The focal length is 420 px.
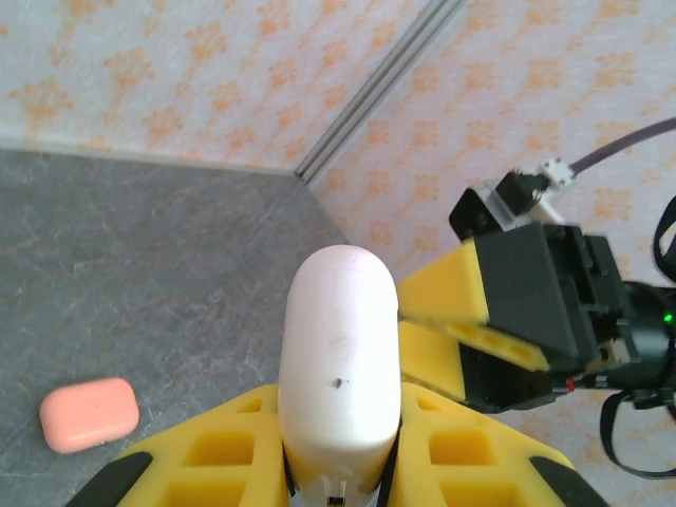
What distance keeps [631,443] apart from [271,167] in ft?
2.411

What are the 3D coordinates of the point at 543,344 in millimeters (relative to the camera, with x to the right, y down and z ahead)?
(79, 34, 154)

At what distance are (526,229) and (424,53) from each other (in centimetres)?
63.8

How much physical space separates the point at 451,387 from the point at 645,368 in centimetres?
9.3

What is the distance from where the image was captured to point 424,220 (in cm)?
74.9

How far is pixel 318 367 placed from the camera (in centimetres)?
6.4

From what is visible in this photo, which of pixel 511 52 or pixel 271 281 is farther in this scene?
pixel 511 52

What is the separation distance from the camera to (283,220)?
0.663 m

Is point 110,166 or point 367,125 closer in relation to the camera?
point 110,166

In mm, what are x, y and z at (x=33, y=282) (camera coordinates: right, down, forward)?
(-247, 23, 339)

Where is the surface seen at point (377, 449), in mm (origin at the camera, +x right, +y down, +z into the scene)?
(7, 30, 64)

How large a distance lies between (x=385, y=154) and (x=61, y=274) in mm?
572

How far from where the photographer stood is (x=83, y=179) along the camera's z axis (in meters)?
0.447

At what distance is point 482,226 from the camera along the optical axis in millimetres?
253

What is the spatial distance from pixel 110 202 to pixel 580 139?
2.090 ft

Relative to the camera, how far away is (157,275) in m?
0.427

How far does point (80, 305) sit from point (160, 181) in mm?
224

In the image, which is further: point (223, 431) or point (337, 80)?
point (337, 80)

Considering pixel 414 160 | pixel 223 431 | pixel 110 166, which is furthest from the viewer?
pixel 414 160

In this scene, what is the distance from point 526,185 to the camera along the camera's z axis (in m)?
0.234

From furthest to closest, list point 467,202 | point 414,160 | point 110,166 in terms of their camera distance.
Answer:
point 414,160
point 110,166
point 467,202

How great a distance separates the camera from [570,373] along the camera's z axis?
188 mm

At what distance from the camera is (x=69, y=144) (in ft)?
1.601
